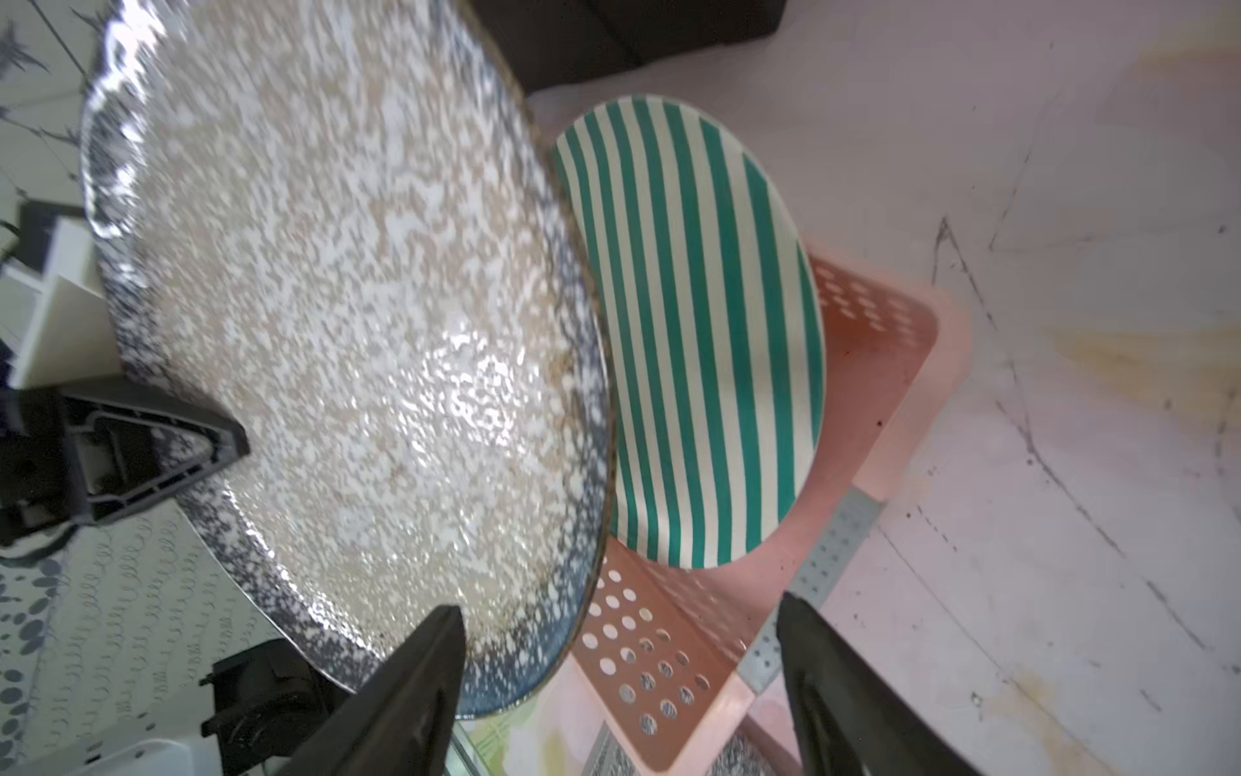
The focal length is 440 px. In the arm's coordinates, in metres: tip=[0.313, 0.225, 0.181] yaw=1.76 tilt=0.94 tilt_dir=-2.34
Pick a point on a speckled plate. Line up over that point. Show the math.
Speckled plate: at (506, 674)
Spot straight below the gripper: (822, 555)
Offset right in the image ≈ -0.071 m
Offset up in the image ≈ -0.029 m
Image right, in the arm's axes = (cos(yaw), sin(yaw)) = (cos(1.76), sin(1.76)) = (-0.188, 0.982)
Image up, in the arm's axes = (-sin(yaw), cos(yaw)) = (-0.982, -0.188)
Move = offset right · image right + offset up · image up = -0.071 · (-0.188, 0.982) + (-0.029) · (-0.982, -0.188) = (0.042, -0.064) m
Target = tip + move = (0.313, 0.225) + (0.042, -0.064) = (0.355, 0.161) m
Distance to move = √(0.042² + (-0.064)²) = 0.077 m
Lined up before moving (within 0.02 m)? 0.077 ≥ 0.02, so no
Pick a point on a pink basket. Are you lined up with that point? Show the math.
Pink basket: at (674, 623)
Spot straight below the gripper: (822, 555)
Offset right in the image ≈ -0.088 m
Offset up in the image ≈ -0.042 m
Image right, in the arm's axes = (cos(yaw), sin(yaw)) = (cos(1.76), sin(1.76)) = (-0.188, 0.982)
Image up, in the arm's axes = (-sin(yaw), cos(yaw)) = (-0.982, -0.188)
Move = offset right · image right + offset up · image up = -0.088 · (-0.188, 0.982) + (-0.042) · (-0.982, -0.188) = (0.058, -0.079) m
Target = tip + move = (0.313, 0.225) + (0.058, -0.079) = (0.371, 0.146) m
Distance to move = √(0.058² + (-0.079)²) = 0.098 m
Lined up (within 0.02 m)? 0.098 ≥ 0.02, so no
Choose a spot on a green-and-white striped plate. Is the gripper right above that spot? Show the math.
Green-and-white striped plate: at (700, 265)
Spot straight below the gripper: (822, 555)
Offset right in the image ≈ -0.022 m
Offset up in the image ≈ 0.128 m
Image right, in the arm's axes = (cos(yaw), sin(yaw)) = (cos(1.76), sin(1.76)) = (-0.188, 0.982)
Image up, in the arm's axes = (-sin(yaw), cos(yaw)) = (-0.982, -0.188)
Move = offset right · image right + offset up · image up = -0.022 · (-0.188, 0.982) + 0.128 · (-0.982, -0.188) = (-0.122, -0.046) m
Target = tip + move = (0.313, 0.225) + (-0.122, -0.046) = (0.191, 0.179) m
Distance to move = √((-0.122)² + (-0.046)²) = 0.130 m
Lined up (within 0.02 m)? 0.130 ≥ 0.02, so no
